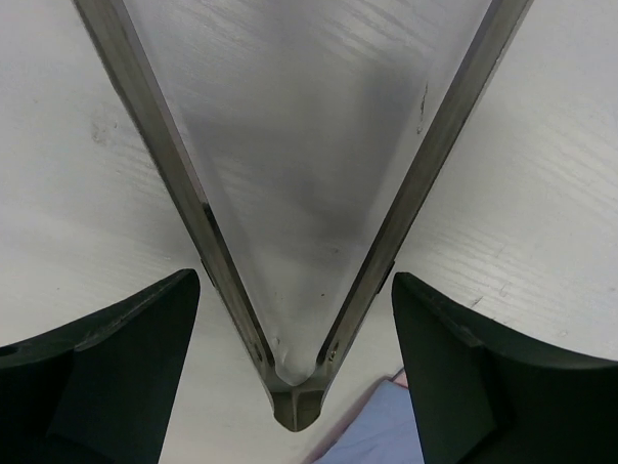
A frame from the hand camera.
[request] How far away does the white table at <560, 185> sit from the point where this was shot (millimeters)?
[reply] 148mm
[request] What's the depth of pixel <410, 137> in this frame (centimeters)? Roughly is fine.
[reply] 14cm
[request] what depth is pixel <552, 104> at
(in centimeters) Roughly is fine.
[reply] 13cm
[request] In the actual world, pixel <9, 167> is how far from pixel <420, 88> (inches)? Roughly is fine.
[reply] 6in
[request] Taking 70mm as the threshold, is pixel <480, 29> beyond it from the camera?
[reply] yes
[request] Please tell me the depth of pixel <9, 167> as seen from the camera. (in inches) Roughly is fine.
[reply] 5in
